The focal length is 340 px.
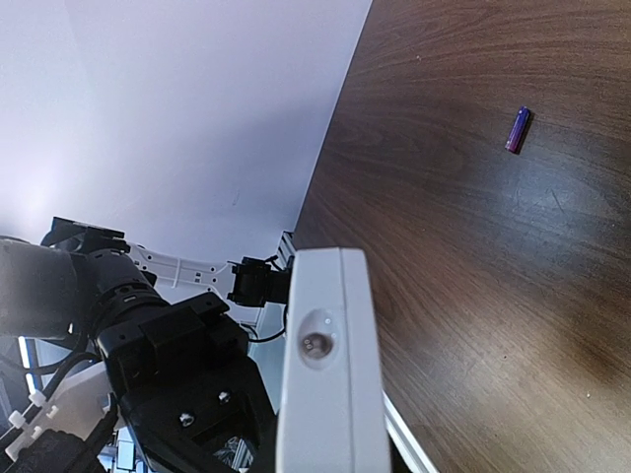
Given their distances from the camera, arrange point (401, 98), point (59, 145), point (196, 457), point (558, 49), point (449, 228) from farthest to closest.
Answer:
point (59, 145) > point (401, 98) > point (449, 228) > point (558, 49) > point (196, 457)

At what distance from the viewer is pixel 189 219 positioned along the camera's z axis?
739 millimetres

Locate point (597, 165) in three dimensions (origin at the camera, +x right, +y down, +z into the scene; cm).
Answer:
(20.4, -5.1, 18.3)

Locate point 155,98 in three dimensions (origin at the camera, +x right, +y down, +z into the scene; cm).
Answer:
(-35.7, -29.5, 62.3)

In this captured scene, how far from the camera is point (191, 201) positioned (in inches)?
28.59

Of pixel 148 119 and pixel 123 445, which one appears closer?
pixel 148 119

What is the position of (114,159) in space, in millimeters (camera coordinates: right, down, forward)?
(-459, -168, 639)

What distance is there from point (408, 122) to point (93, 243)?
394 mm

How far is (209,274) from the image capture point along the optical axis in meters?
0.532

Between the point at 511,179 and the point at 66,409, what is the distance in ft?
1.131

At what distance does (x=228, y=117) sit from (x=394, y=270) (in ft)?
1.671

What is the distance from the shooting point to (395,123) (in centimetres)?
45.6

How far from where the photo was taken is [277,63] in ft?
2.212

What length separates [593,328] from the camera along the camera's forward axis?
0.168m

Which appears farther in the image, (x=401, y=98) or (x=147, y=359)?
(x=401, y=98)

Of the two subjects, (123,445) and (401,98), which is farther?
(123,445)

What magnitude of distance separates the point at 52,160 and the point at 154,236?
0.316 meters

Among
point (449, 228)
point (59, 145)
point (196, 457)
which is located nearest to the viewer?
point (196, 457)

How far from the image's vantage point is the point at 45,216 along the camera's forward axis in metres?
0.617

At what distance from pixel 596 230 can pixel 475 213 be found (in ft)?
0.416

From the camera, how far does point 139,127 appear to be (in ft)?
2.080

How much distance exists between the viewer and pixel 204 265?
1.739 ft

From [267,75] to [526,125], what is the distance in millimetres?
582
